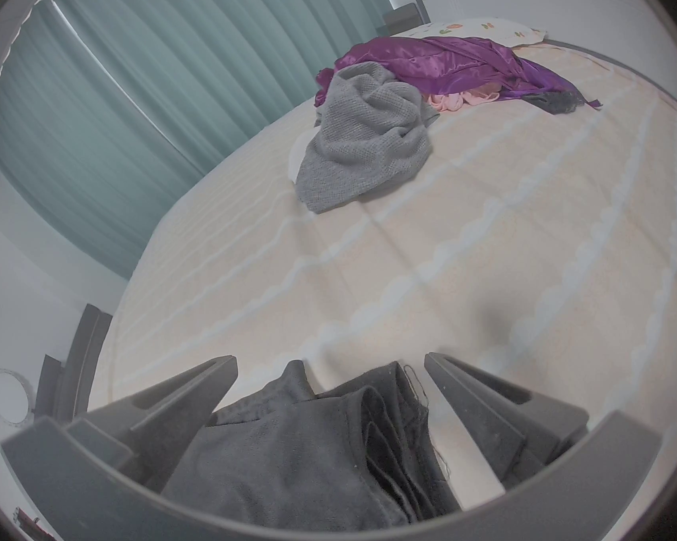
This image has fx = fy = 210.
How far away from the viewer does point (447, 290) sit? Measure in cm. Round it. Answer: Close to 13 cm.
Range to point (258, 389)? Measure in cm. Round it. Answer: 16 cm from the camera.
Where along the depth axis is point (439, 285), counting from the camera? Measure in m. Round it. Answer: Somewhere near 0.14 m.
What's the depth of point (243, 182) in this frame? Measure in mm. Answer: The depth is 468 mm.
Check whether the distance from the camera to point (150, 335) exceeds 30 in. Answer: No
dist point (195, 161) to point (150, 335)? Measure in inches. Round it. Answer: The distance is about 52 in.
